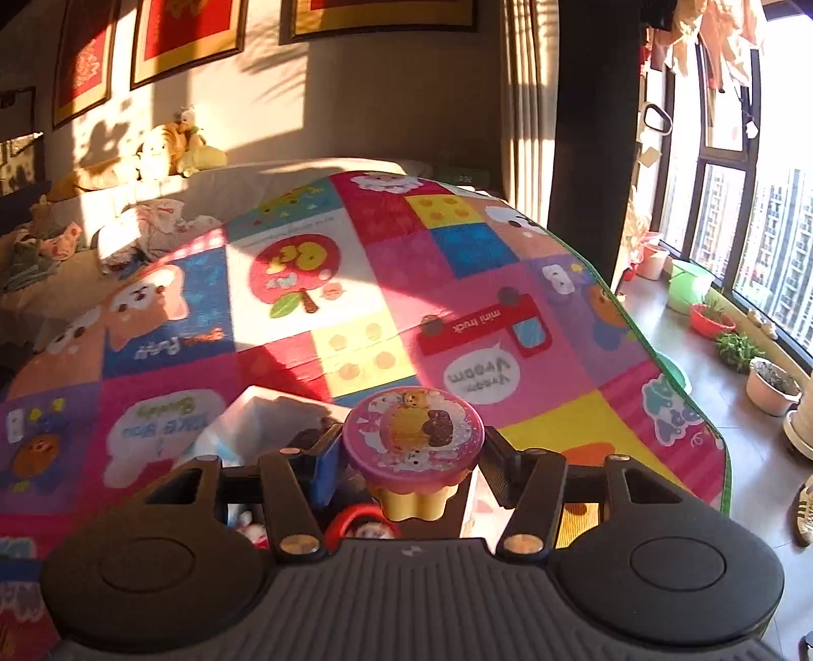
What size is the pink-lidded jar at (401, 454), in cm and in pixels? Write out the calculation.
Actual size ≈ 4.2 cm
Opposite edges: (374, 496), (443, 391)
Size in pixels = √((443 − 374)² + (496 − 391)²) = 126 px
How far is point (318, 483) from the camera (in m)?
0.093
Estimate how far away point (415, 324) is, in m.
0.457
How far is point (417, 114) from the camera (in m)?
1.172
